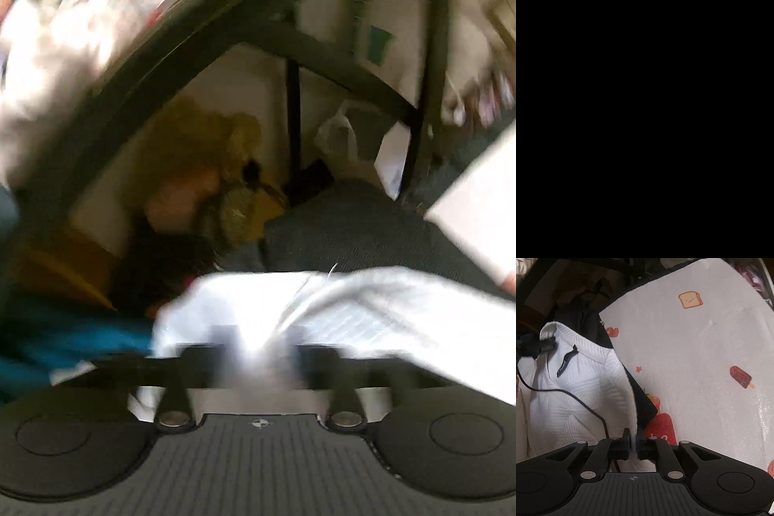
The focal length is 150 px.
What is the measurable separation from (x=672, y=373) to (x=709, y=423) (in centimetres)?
9.0

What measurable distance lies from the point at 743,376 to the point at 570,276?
85.9 cm

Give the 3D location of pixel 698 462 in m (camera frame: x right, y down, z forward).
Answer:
(0.027, 0.036, 0.063)

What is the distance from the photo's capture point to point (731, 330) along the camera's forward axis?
0.189m

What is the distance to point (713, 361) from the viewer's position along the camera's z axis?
7.74 inches

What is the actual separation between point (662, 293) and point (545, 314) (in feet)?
2.401

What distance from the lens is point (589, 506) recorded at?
3.4 cm

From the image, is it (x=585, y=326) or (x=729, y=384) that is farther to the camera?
(x=585, y=326)

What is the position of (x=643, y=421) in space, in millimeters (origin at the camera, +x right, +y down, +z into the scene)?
(-1, 50, 216)

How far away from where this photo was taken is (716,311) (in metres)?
0.202

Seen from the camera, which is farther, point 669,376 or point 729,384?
point 669,376

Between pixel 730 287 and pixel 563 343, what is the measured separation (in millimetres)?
338

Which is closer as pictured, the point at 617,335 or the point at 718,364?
the point at 718,364

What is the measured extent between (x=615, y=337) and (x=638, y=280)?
0.219 meters

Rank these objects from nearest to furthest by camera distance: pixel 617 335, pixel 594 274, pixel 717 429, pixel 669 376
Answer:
pixel 717 429 → pixel 669 376 → pixel 617 335 → pixel 594 274

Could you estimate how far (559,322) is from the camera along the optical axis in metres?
0.246

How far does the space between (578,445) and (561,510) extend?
0.168 ft

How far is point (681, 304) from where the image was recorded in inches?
9.10

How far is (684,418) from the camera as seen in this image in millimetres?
202

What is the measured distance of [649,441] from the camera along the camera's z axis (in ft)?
0.317

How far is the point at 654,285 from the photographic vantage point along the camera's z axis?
264 mm

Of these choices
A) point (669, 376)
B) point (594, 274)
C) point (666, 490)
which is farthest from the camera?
point (594, 274)

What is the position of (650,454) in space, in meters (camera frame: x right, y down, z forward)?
(0.004, 0.043, 0.089)
